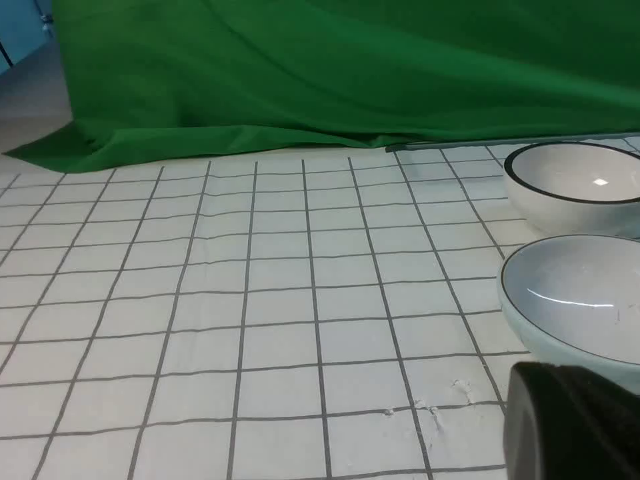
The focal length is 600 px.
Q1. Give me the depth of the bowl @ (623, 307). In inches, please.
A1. It's about 15.3 in away.

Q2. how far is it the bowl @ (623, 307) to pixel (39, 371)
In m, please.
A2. Approximately 0.363 m.

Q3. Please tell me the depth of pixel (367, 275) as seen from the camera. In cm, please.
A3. It's about 43.1 cm away.

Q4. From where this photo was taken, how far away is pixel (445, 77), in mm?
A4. Maybe 620 mm.

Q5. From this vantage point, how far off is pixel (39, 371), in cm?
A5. Somewhere near 35.6 cm.

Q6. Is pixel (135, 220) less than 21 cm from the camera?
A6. no

